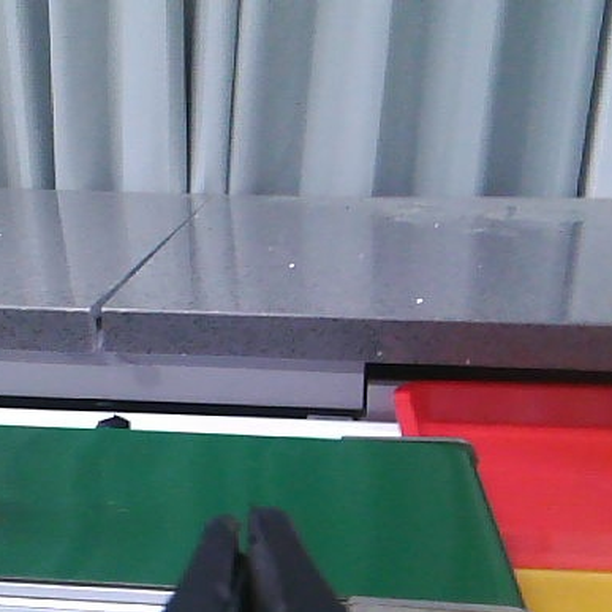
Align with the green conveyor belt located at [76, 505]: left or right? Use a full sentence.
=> To center on the green conveyor belt located at [76, 505], the arm must translate left.
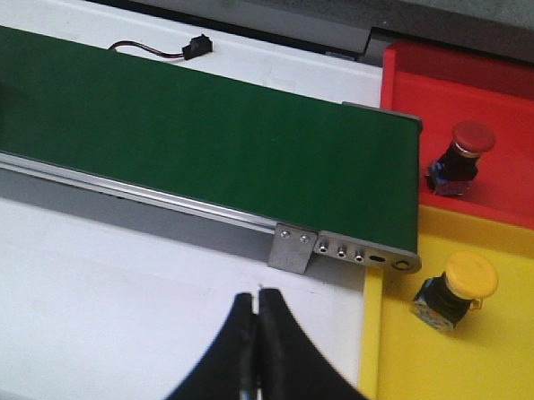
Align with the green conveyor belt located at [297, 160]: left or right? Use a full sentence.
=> To center on the green conveyor belt located at [297, 160], the arm must translate right.
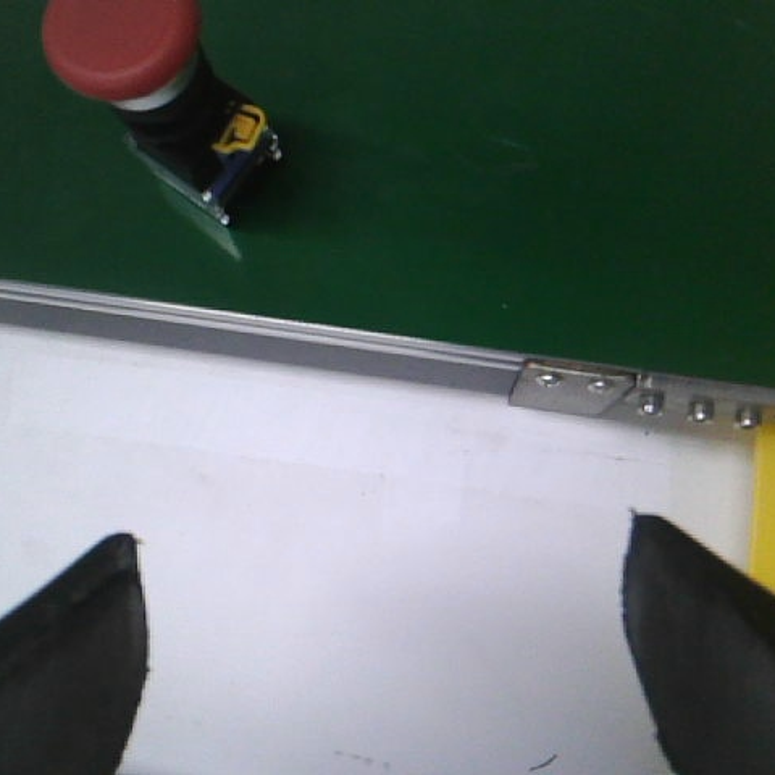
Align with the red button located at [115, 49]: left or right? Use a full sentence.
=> To center on the red button located at [115, 49], the arm must translate left.
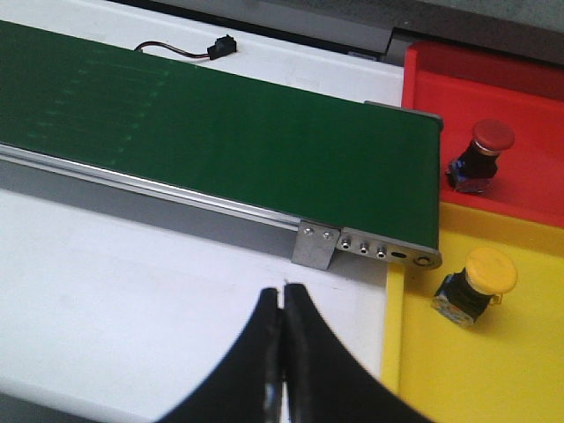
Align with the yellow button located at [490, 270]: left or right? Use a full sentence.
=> To center on the yellow button located at [490, 270], the arm must translate right.
